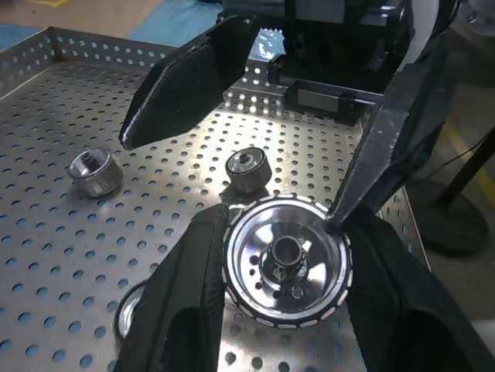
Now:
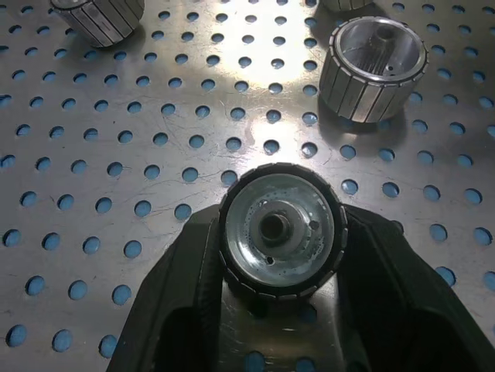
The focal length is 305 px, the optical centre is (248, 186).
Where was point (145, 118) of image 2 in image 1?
[105, 244]
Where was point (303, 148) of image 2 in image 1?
hidden
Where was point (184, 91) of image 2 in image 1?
[134, 230]
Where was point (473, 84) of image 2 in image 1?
hidden
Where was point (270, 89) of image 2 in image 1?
hidden
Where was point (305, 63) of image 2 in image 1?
hidden
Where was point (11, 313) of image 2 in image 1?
out of view
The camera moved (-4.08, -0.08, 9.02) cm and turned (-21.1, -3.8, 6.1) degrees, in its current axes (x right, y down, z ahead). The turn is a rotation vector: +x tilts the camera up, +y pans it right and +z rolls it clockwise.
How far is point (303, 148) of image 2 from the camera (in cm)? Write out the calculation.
In image 1: hidden, so can't triangulate
Depth by eye: about 11.9 cm
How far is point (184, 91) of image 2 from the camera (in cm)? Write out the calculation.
In image 1: (134, 230)
Lens distortion: small
With the camera's turn undone = (134, 230) rotated by (21.1, 3.8, -6.1) degrees = (155, 127)
Shift in y = 127 - 91 = 36 px
Pixels from centre = 127 - 186 = -59 px
Depth = (focal length * move down - pixels from centre * move ahead) / shift = (305 * (-0.08) - (-59) * 9.02) / 36 = (-24.4 - (-532.18)) / 36 = 507.78 / 36 = 14.1 cm
